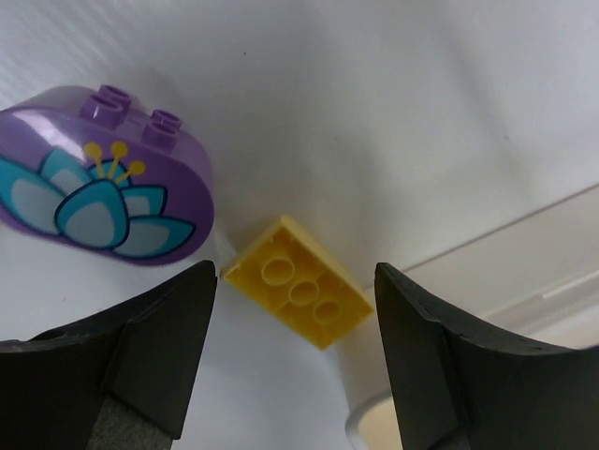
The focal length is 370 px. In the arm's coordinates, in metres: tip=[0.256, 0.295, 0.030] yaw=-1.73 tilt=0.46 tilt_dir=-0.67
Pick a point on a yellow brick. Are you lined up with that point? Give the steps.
Yellow brick: pixel (299, 293)
Where the gripper would land: (293, 269)
Error right in the image ~ 0.002 m
Error up in the image ~ -0.010 m
Image right, in the arm's axes = (cos(yaw), sin(yaw)) = (cos(-1.73), sin(-1.73)) = (-0.159, -0.987)
Image up, in the arm's axes = (-sin(yaw), cos(yaw)) = (0.987, -0.159)
Move = error right * image right + error up * image up = 0.002 * (-0.159, -0.987) + (-0.010) * (0.987, -0.159) = (-0.010, 0.000) m
Target = tip + move = (0.256, 0.295) + (-0.010, 0.000) = (0.246, 0.295) m
Length of the move = sqrt((-0.010)**2 + 0.000**2) = 0.010 m
Lined up (within 0.02 m)? 0.010 < 0.02, so yes
